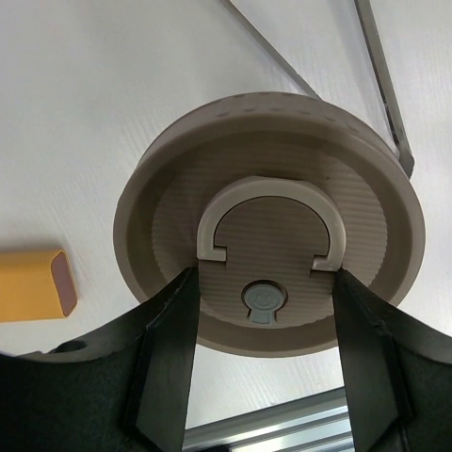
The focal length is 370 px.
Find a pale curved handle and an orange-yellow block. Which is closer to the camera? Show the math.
Pale curved handle: pixel (248, 188), depth ≈ 11.9 cm
Orange-yellow block: pixel (17, 286), depth ≈ 26.3 cm
Depths: 11.9 < 26.3
Closer: pale curved handle
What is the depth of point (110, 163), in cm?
26.0
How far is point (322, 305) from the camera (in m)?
0.150
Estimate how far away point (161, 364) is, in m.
0.089
